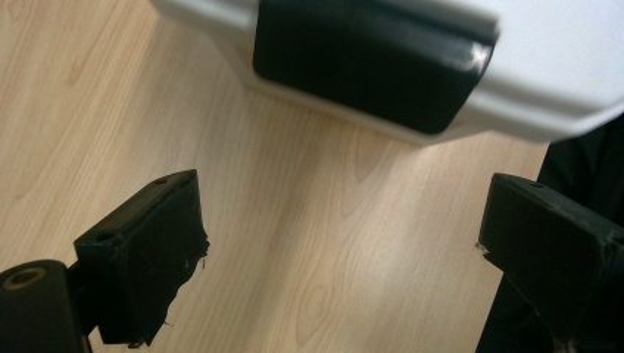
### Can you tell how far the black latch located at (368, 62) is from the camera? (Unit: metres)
0.098 metres

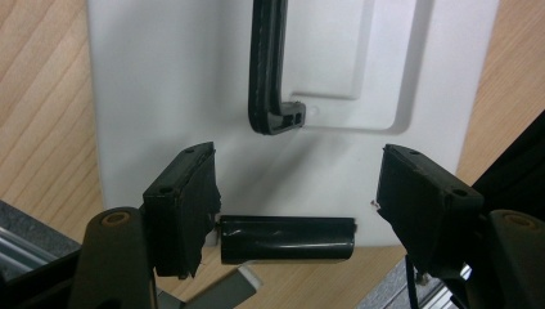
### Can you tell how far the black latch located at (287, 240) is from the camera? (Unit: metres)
0.139 metres

